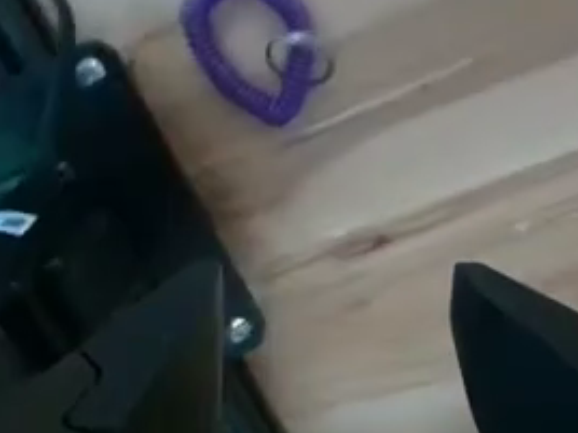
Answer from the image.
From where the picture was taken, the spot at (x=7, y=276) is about 20 cm away.
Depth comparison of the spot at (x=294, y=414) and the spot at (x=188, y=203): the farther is the spot at (x=294, y=414).
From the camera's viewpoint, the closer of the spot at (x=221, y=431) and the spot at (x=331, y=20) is the spot at (x=331, y=20).
